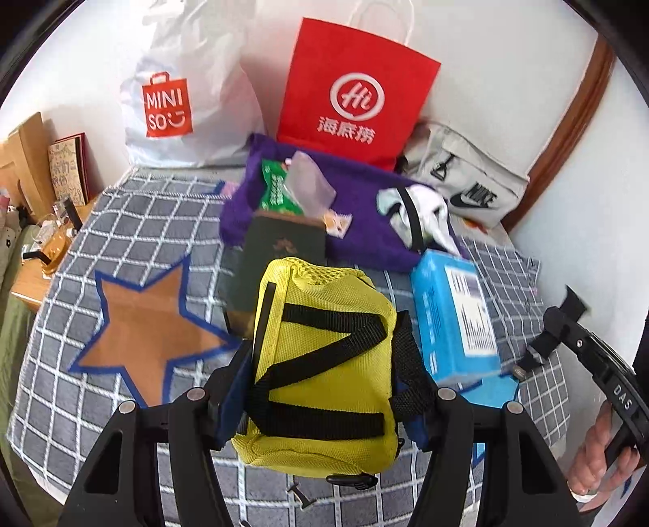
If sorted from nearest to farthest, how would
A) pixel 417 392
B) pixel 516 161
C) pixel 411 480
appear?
pixel 417 392 → pixel 411 480 → pixel 516 161

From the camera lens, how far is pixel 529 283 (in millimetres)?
438

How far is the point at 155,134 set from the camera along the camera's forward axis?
0.852 feet

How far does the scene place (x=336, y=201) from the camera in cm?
37.7

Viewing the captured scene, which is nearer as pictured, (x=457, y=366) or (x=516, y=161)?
(x=457, y=366)

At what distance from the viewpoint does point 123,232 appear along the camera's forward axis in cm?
25.1

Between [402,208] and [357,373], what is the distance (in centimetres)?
31.3

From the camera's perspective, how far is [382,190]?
0.416 metres

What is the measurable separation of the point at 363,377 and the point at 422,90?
42.4cm

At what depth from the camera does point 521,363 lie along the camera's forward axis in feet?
0.923

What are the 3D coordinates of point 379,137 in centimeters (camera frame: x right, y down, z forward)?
(10.2, -25.0, 37.1)

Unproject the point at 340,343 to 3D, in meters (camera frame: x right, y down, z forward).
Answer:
(0.008, 0.026, 0.102)

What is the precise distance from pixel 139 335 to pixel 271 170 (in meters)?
0.272

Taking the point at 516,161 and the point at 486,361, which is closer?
the point at 486,361

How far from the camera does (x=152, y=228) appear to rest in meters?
0.268

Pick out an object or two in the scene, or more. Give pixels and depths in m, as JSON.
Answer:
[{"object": "yellow pouch", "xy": [325, 365], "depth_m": 0.099}, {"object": "grey checked bedspread", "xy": [141, 227], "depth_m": 0.264}, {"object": "white plastic bag", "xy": [179, 97], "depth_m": 0.216}, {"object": "purple cloth", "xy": [365, 211], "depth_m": 0.384}]

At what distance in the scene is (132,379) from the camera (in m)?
0.172
